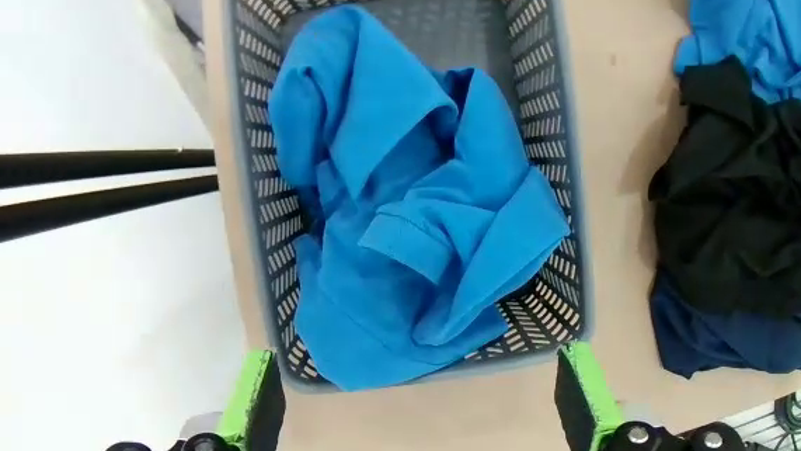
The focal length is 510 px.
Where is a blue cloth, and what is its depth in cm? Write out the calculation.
Location: (403, 156)
Edge pixels: (303, 30), (471, 351)
Apparent size = √((471 - 303)² + (351 - 30)²) = 362 px
True size ≈ 24.6 cm
Distance = focal length × true size / apparent size = 510 × 24.6 / 362 = 34.7 cm
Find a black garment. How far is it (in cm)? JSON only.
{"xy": [772, 225], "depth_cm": 38.2}
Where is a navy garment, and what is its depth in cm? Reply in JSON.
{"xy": [696, 342], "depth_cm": 44.5}
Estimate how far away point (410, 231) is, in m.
0.278
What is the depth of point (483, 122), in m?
0.323
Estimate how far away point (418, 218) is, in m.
0.277
